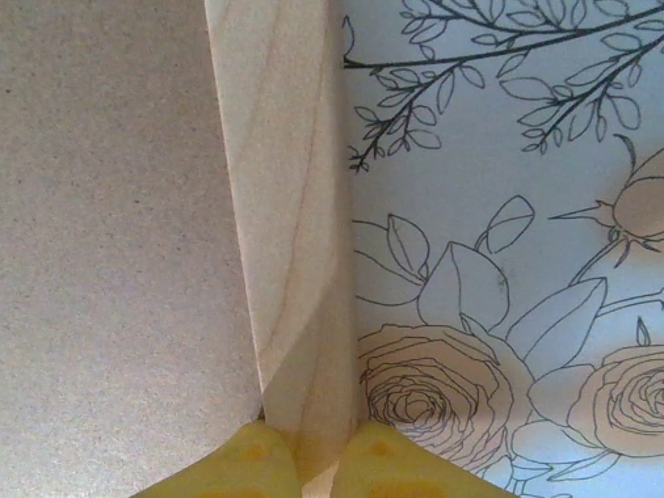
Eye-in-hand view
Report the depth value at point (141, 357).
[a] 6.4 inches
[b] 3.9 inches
[b]
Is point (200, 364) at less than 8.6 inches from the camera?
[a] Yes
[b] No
[a]
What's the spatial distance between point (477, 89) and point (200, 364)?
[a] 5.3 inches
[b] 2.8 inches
[b]
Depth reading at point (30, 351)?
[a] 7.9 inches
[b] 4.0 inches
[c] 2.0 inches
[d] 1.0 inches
[b]
